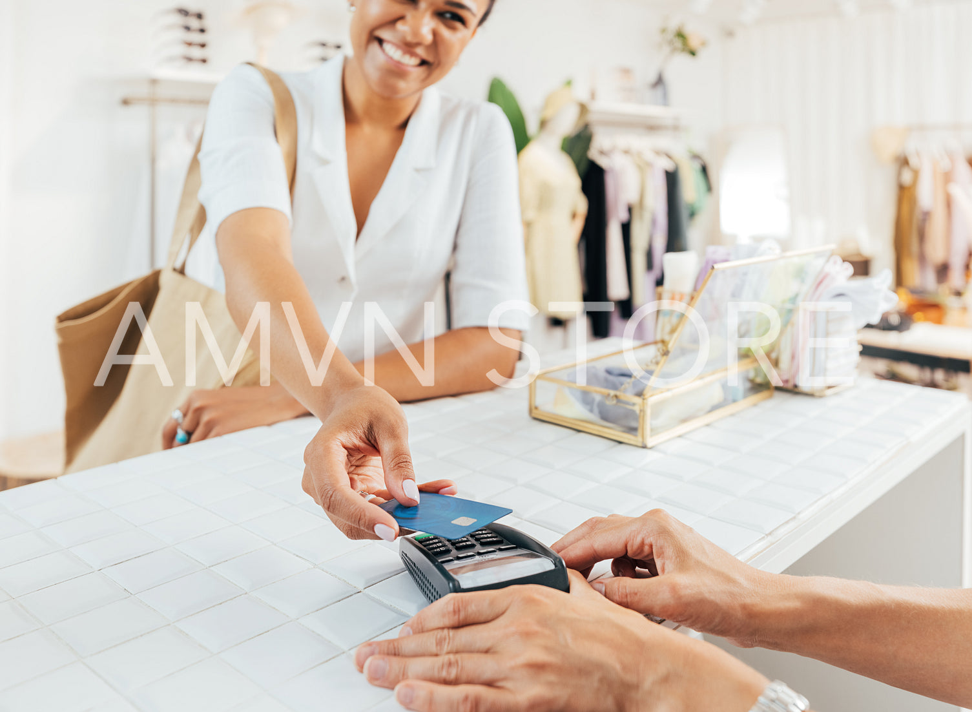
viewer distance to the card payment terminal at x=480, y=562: 64 cm.
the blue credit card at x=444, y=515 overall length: 9 cm.
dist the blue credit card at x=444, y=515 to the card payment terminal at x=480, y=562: 5 cm.
